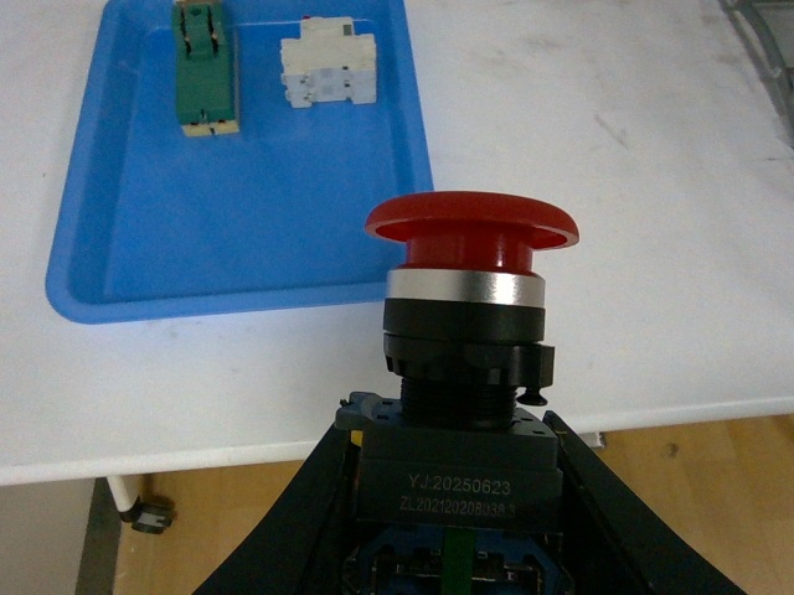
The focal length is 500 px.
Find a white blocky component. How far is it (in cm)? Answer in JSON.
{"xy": [329, 65], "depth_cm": 38.9}
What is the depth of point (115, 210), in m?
0.37
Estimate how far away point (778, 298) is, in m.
0.37
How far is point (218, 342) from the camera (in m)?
0.34
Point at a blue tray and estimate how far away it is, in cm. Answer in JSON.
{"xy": [180, 226], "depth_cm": 37.0}
